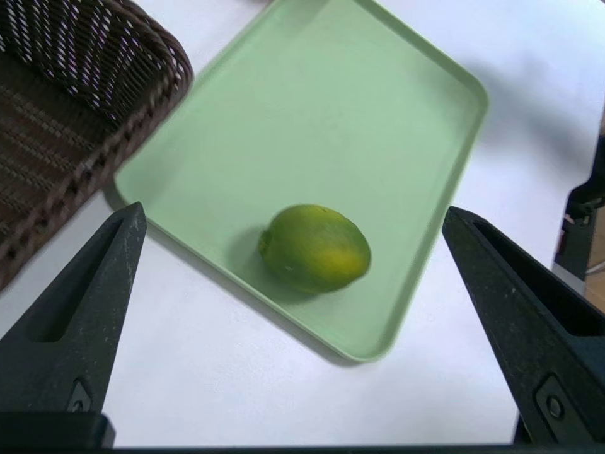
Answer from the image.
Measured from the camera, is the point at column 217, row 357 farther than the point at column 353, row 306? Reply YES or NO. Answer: NO.
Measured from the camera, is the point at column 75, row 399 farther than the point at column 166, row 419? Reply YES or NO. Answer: NO.
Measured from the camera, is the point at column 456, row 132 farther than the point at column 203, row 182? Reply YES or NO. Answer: YES.
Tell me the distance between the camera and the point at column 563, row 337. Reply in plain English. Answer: The point at column 563, row 337 sits 0.080 meters from the camera.
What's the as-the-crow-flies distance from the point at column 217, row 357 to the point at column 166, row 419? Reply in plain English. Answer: The actual distance between the point at column 217, row 357 and the point at column 166, row 419 is close to 0.053 meters.
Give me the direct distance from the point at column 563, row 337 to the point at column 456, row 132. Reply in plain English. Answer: Taking depth into account, the point at column 563, row 337 and the point at column 456, row 132 are 0.436 meters apart.
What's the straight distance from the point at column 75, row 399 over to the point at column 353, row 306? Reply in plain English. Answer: Measured in 3D, the distance from the point at column 75, row 399 to the point at column 353, row 306 is 0.295 meters.
